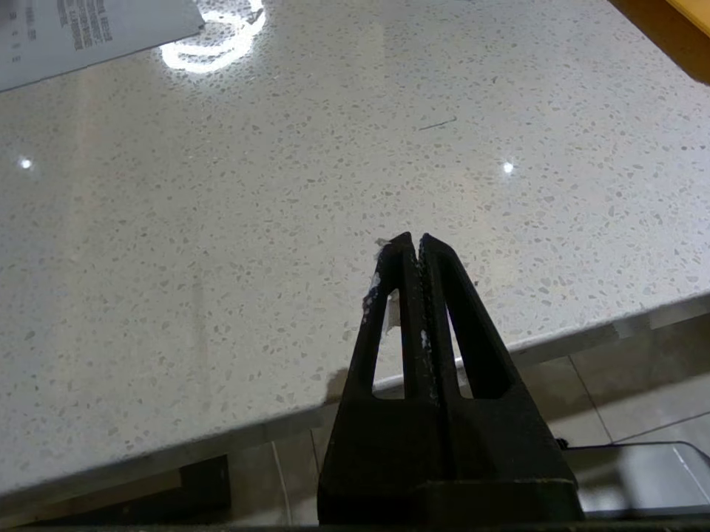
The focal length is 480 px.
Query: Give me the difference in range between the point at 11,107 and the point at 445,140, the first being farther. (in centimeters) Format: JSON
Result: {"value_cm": 4.7}
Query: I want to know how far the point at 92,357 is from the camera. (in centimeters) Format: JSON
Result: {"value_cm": 23.2}
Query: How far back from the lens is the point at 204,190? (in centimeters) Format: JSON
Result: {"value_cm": 27.9}
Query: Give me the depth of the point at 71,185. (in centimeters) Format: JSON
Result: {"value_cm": 28.8}
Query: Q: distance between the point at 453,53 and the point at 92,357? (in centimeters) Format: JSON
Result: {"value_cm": 28.4}
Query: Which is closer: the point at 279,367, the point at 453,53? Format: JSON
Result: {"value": "point at 279,367"}
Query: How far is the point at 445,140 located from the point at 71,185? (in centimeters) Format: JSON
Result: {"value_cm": 22.4}
